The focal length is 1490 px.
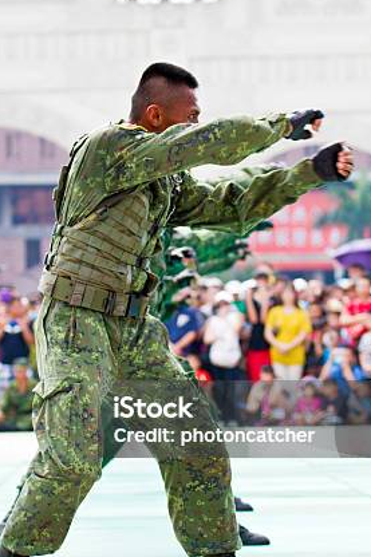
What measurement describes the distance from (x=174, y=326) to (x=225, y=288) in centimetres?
134

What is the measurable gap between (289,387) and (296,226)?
1657 inches

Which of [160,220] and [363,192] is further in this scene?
[363,192]

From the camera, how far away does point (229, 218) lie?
159 inches

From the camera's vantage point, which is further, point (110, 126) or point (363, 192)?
point (363, 192)

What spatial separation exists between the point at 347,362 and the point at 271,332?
2.16 feet

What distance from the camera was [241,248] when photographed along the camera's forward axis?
626 centimetres

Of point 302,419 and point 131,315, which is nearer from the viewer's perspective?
point 131,315

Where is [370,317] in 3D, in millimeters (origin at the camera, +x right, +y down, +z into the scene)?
(1498, 320, 12088)

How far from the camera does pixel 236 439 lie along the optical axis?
11.1 metres

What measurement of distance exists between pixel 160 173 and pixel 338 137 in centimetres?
1911

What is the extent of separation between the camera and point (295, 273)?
60.2 meters

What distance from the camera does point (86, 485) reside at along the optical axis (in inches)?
145

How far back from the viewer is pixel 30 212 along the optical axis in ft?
204

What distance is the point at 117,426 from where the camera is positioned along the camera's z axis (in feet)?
17.6

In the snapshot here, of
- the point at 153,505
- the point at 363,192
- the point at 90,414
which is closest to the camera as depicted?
the point at 90,414

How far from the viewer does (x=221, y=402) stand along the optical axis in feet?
39.0

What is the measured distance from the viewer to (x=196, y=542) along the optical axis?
3831 mm

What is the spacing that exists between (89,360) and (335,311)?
353 inches

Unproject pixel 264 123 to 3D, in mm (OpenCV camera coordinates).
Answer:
(188, -368, 3546)

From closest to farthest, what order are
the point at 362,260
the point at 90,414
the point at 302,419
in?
the point at 90,414 → the point at 302,419 → the point at 362,260

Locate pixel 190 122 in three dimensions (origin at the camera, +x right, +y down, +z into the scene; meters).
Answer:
(0.01, -0.41, 3.92)

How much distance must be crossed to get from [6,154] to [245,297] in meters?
52.3
